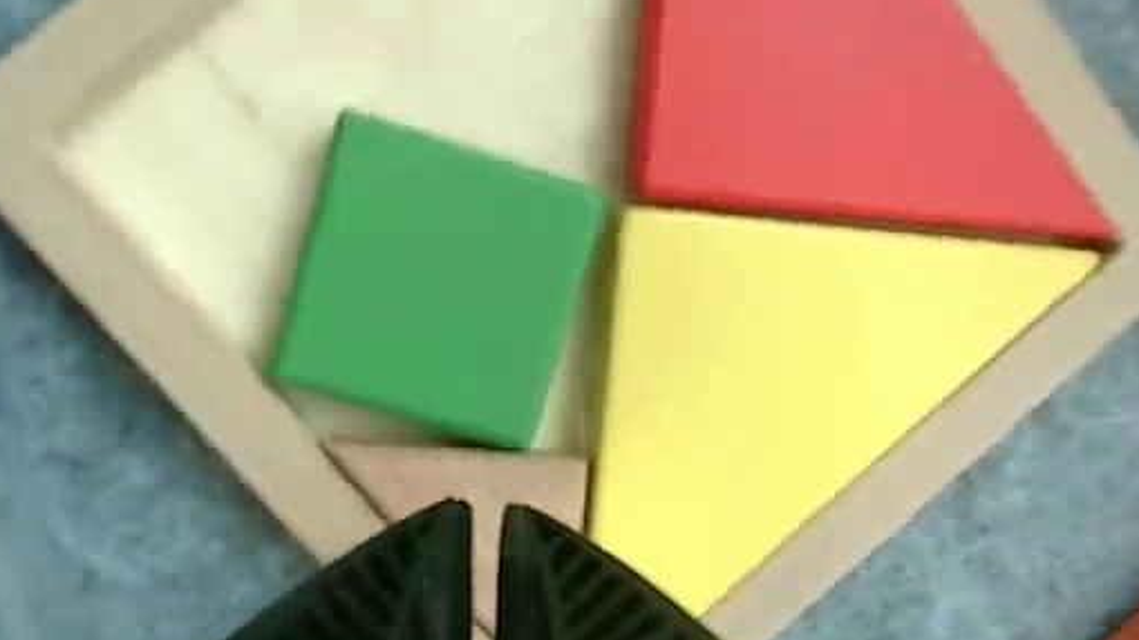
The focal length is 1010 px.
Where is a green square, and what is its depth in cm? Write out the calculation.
Pixel: (435, 276)
Edge pixels: (395, 417), (479, 150)
Size in the image = sqrt((479 - 395)^2 + (417 - 150)^2) = 280 px
Actual size: about 3.6 cm
Depth = focal length * actual size / size in the image = 1010 * 3.6 / 280 = 13.0 cm
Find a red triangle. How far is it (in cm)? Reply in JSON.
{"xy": [804, 50], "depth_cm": 13.5}
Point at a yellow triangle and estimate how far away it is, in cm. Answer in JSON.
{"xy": [779, 361], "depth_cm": 13.9}
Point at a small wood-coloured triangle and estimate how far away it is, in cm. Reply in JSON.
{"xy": [468, 471], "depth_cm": 13.8}
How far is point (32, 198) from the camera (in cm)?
12.5
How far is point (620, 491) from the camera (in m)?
0.137
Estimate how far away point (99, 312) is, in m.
0.127
